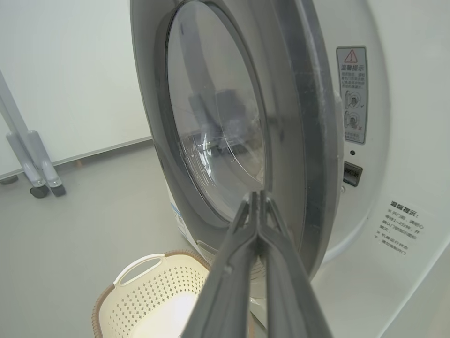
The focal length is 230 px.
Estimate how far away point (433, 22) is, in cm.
12.9
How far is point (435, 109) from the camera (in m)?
0.143
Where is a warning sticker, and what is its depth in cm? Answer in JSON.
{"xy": [351, 54], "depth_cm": 18.1}
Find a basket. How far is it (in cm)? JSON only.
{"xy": [145, 305], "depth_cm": 52.9}
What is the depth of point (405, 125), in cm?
15.9
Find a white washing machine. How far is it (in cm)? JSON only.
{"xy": [319, 66], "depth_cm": 12.5}
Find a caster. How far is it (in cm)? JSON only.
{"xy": [38, 191], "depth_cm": 86.3}
